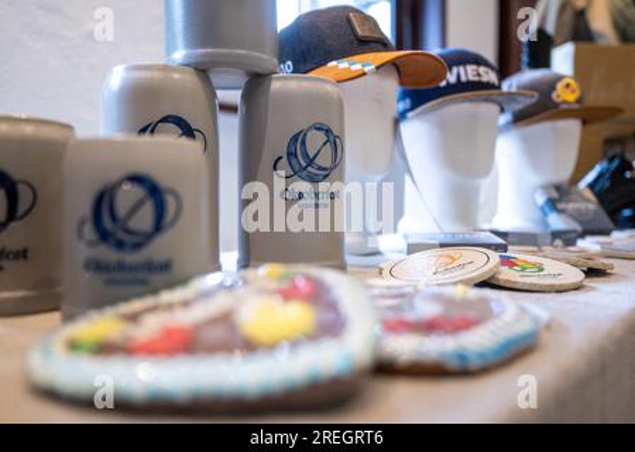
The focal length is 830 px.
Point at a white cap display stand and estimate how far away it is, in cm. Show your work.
Pixel: (369, 143)
Opposite edges: (361, 254), (380, 68)
Apparent span = √((380 - 361)² + (254 - 68)²) = 187 px
Actual span ≈ 22.7 cm
Distance = focal length · actual span / apparent span = 830 · 22.7 / 187 = 100.8 cm
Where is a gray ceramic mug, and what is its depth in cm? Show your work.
Pixel: (167, 116)
Opposite edges: (126, 65), (219, 267)
Apparent span = √((219 - 126)² + (267 - 65)²) = 222 px
Actual span ≈ 19.5 cm
Distance = focal length · actual span / apparent span = 830 · 19.5 / 222 = 72.9 cm
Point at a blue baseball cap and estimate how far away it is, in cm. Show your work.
Pixel: (463, 86)
Opposite edges: (400, 92), (534, 92)
Apparent span = 534 - 400 = 134 px
Actual span ≈ 19.2 cm
Distance = focal length · actual span / apparent span = 830 · 19.2 / 134 = 118.9 cm
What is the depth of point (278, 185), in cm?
78.1
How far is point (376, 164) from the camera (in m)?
1.016
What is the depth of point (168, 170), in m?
0.591
